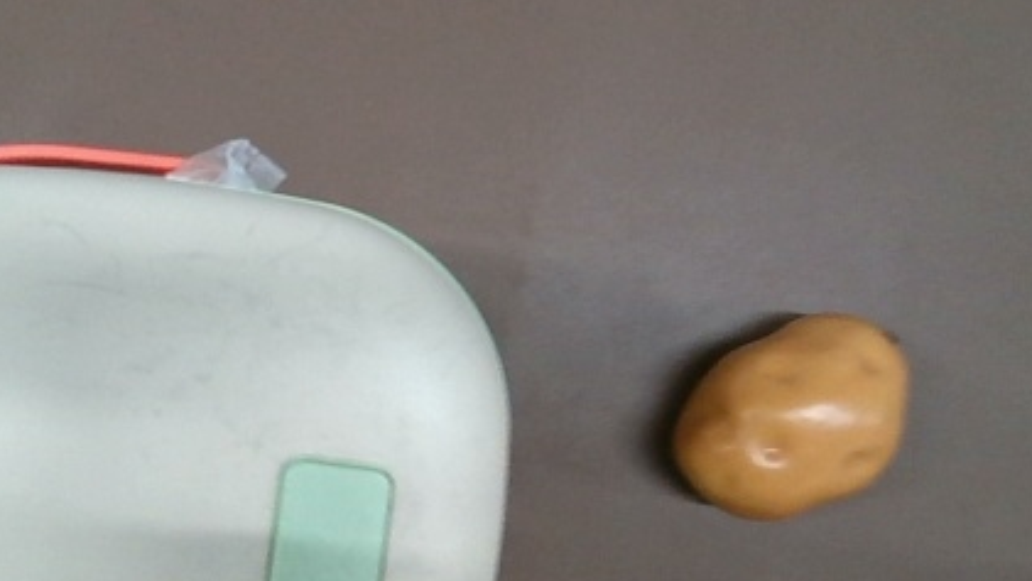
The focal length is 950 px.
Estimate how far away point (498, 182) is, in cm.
39.3
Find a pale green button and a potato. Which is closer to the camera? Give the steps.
Pale green button: at (332, 508), depth: about 21.2 cm
Potato: at (790, 427), depth: about 33.6 cm
Comparison: 21.2 < 33.6
Closer: pale green button
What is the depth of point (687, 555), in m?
0.393
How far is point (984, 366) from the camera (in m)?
0.387
